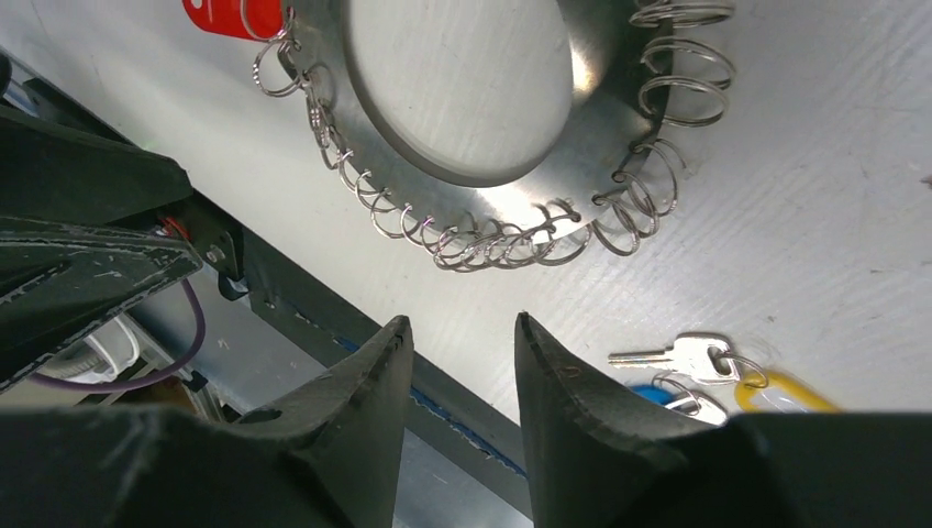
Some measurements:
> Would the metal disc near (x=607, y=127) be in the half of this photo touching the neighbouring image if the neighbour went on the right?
yes
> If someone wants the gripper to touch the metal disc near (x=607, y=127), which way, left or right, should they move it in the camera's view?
right
